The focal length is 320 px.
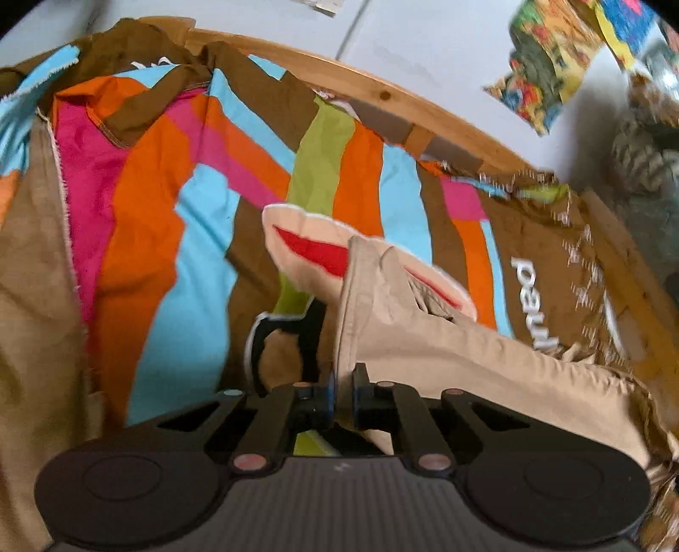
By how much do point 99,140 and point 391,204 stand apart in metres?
0.417

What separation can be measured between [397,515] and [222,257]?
24.6 cm

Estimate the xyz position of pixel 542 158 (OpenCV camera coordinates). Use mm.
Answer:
(535, -370, 675)

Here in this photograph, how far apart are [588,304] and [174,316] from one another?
28.90 inches

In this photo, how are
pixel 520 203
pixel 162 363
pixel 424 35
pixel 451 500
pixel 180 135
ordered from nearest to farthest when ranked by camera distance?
pixel 451 500 < pixel 162 363 < pixel 180 135 < pixel 424 35 < pixel 520 203

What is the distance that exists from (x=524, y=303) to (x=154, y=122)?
62.3cm

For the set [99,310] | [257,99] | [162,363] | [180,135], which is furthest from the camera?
[257,99]

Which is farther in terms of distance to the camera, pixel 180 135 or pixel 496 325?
pixel 496 325

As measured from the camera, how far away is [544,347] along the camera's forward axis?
0.482 metres

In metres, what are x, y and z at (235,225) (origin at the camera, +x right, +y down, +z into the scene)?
(-0.102, -0.064, 0.276)

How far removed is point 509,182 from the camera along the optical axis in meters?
0.631

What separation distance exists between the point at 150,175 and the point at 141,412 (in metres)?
0.180

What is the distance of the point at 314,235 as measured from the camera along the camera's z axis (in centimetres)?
38.3

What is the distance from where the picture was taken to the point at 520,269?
55.1 cm

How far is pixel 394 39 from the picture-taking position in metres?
0.453

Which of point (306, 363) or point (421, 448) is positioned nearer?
point (421, 448)

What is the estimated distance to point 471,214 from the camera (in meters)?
0.565

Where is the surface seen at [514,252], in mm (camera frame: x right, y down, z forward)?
(336, -84, 561)

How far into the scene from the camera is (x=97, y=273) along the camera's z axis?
141 millimetres

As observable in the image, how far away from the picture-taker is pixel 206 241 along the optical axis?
243 mm

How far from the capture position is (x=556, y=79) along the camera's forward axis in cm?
49.2

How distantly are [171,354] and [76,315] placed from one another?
0.074m

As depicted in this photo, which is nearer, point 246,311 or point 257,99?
point 246,311
